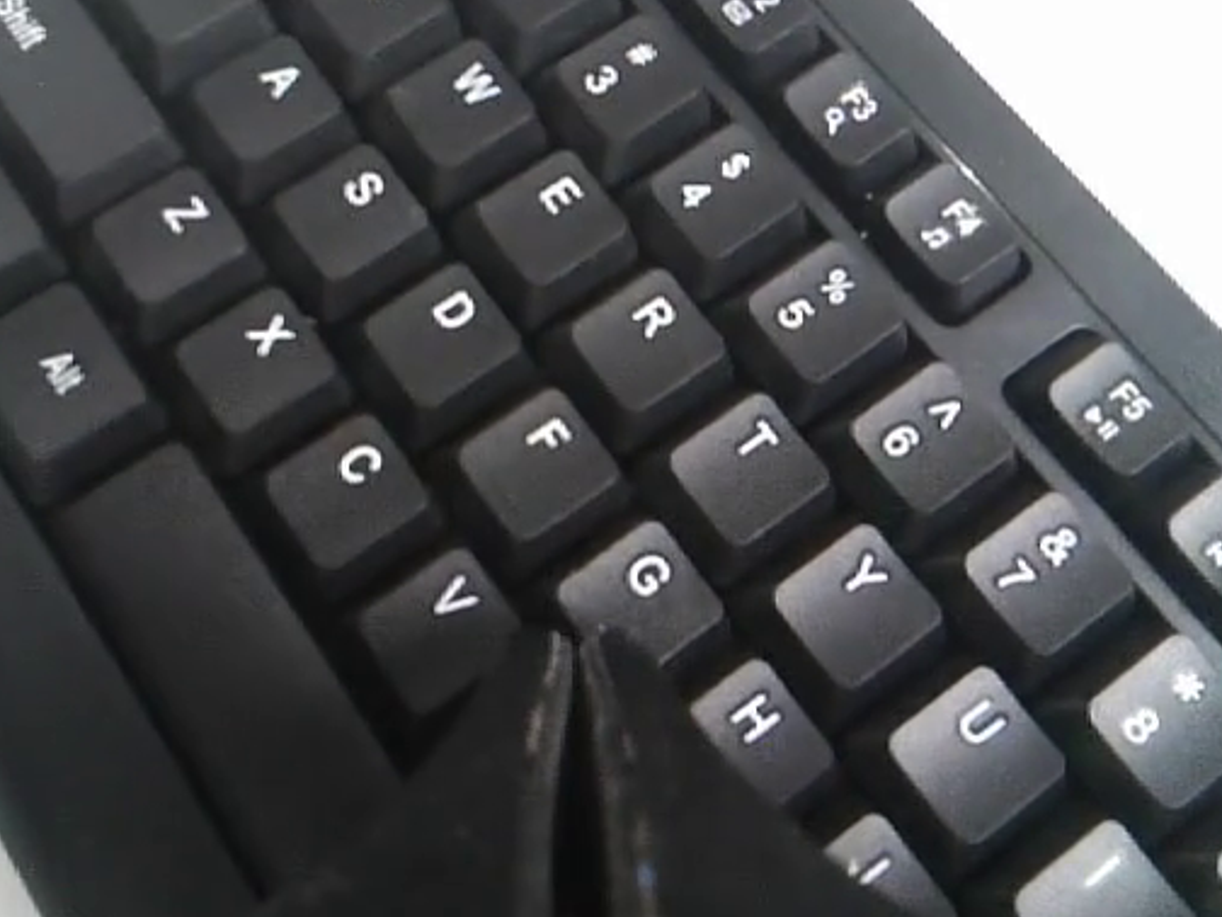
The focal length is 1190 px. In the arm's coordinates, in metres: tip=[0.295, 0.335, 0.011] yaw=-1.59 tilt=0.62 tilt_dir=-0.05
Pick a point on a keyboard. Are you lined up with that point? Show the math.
Keyboard: at (309, 302)
Where the gripper would land if lowered straight down: (571, 782)
Gap right in the image ≈ -0.032 m
Gap up in the image ≈ 0.053 m
Image right, in the arm's axes = (cos(yaw), sin(yaw)) = (cos(-1.59), sin(-1.59)) = (-0.019, -1.000)
Image up, in the arm's axes = (-sin(yaw), cos(yaw)) = (1.000, -0.019)
Move = gap right × image right + gap up × image up = -0.032 × (-0.019, -1.000) + 0.053 × (1.000, -0.019) = (0.054, 0.031) m
Target = tip + move = (0.295, 0.335) + (0.054, 0.031) = (0.349, 0.366) m
Length of the move = √(0.054² + 0.031²) = 0.062 m
Lined up (within 0.02 m)? 0.062 ≥ 0.02, so no
